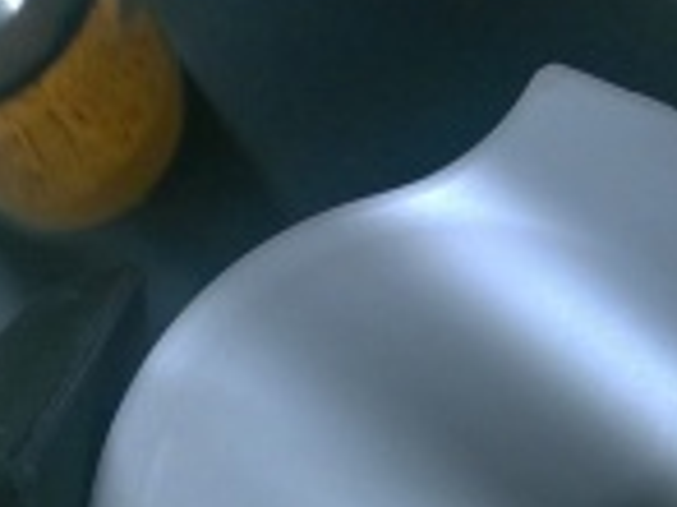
Where along the depth axis is the spot at [577, 384], counting from the camera, in centimeters? Answer in a sentence.
Answer: Its depth is about 7.4 cm.
In the actual world, the spot at [665, 177] is how far from the spot at [577, 384], in centimeters? Answer in a sentence.
Answer: They're about 2.3 cm apart.
Find the distance between the spot at [361, 232] and the camera. Give it in centimeters. Tell me briefly.
Answer: Around 8.1 cm.
